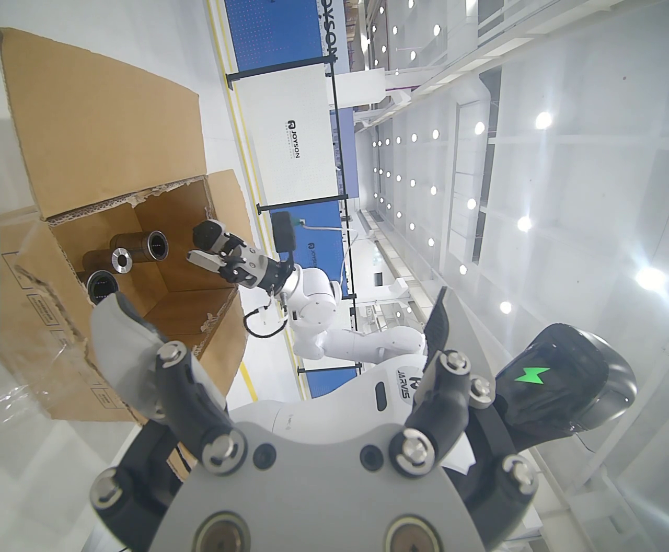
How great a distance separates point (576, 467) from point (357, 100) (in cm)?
864.9

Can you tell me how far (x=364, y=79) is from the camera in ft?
18.732

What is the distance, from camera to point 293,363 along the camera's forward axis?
4.071 metres

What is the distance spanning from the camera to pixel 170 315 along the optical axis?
45.8 cm

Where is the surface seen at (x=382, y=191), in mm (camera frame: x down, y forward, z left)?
(-3062, 8600, -2151)

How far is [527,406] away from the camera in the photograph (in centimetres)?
43.9

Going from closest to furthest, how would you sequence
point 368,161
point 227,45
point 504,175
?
point 227,45 → point 504,175 → point 368,161

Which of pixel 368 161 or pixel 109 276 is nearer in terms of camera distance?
pixel 109 276

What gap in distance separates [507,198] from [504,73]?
7.601ft

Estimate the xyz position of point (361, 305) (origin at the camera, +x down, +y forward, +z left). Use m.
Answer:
(0.750, 7.489, -1.234)

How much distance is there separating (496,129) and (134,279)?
6693mm

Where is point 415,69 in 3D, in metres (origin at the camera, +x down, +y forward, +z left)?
(-4.894, 5.565, -2.227)

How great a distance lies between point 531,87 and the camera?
3.965 meters

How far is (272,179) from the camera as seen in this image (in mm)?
2936

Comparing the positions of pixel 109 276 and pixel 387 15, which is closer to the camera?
pixel 109 276

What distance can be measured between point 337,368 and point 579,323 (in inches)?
160.29

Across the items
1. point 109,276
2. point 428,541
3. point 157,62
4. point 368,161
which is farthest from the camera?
point 368,161

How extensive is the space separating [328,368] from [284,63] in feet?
12.902

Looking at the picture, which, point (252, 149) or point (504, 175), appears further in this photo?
point (504, 175)

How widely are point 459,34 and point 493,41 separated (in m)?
1.118

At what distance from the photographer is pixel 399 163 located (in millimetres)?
8029

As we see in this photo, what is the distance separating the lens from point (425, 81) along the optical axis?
5.692 meters

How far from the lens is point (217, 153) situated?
221.0cm
